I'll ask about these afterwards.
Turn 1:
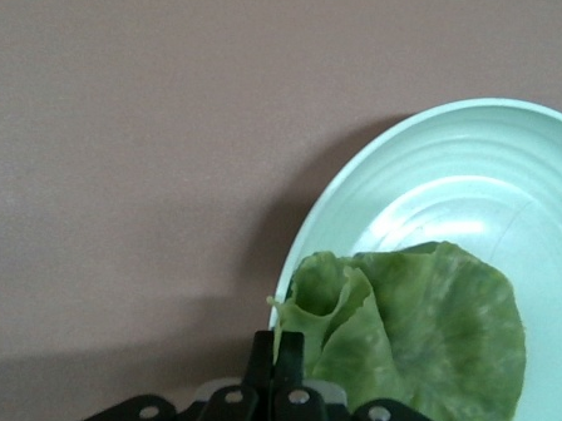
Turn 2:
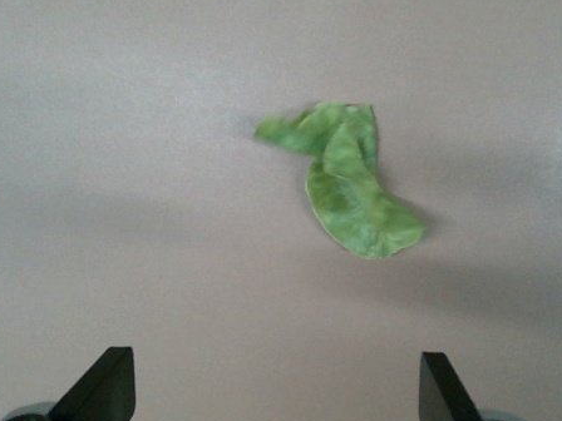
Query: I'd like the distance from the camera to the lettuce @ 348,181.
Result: about 33.8 centimeters
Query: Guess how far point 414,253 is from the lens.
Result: about 35.6 centimeters
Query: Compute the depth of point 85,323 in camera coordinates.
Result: about 40.3 centimeters
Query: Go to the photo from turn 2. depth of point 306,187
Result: about 35.2 centimeters
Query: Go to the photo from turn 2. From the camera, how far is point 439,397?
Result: about 12.5 centimeters
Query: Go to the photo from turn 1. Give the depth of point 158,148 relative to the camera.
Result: about 18.2 centimeters
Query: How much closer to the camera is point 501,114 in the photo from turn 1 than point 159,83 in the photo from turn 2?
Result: 17.4 centimeters
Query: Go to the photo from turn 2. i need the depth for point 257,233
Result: about 37.1 centimeters
